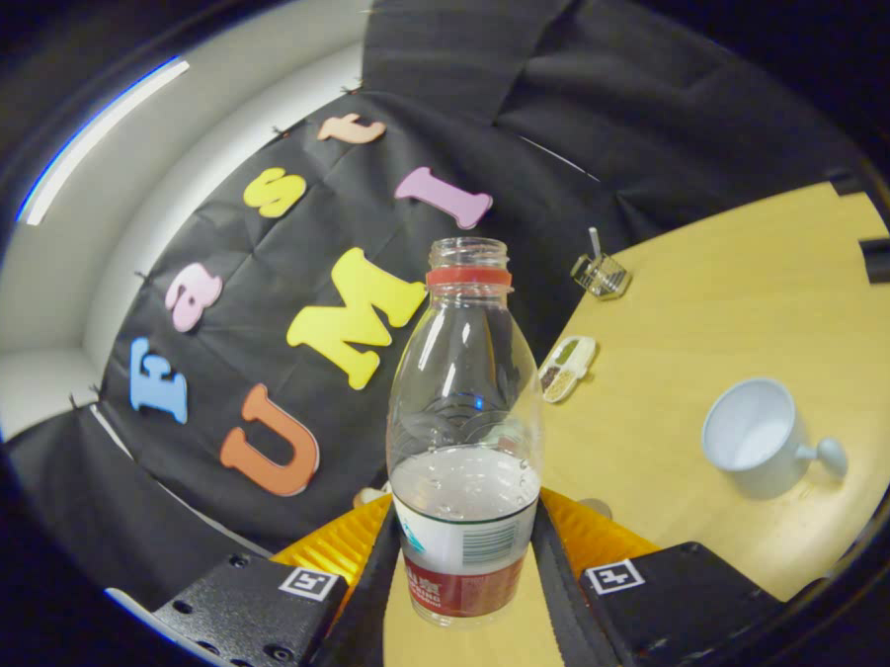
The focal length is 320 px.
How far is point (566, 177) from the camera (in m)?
0.88
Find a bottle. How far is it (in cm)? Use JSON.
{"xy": [465, 426], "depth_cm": 9.9}
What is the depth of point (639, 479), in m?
0.31
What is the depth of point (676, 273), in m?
0.49
